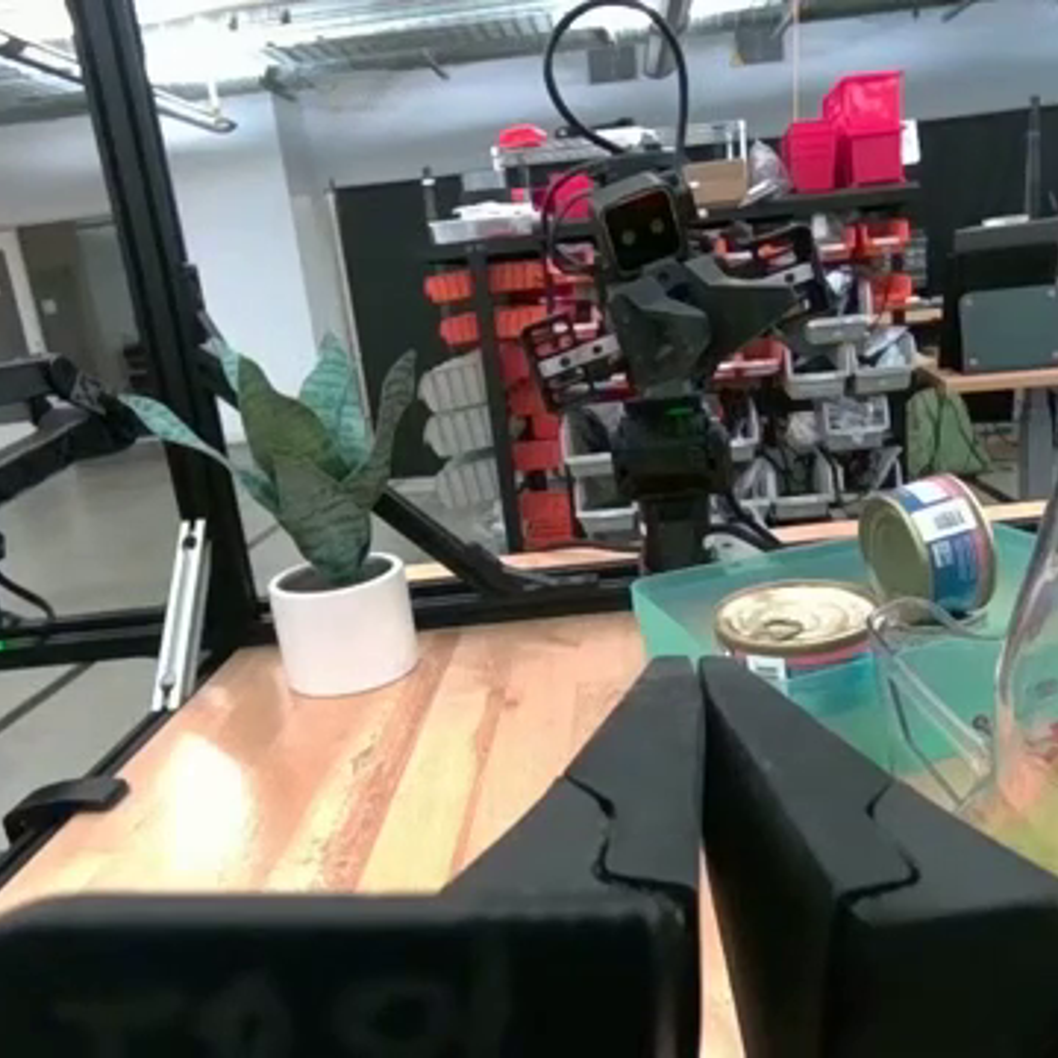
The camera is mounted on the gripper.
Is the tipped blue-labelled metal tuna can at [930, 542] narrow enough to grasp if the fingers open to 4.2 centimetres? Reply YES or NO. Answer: NO.
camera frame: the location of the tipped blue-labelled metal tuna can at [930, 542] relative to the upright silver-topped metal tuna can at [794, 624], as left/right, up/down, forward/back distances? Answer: Right 7.8 centimetres, up 4.0 centimetres and forward 3.4 centimetres.
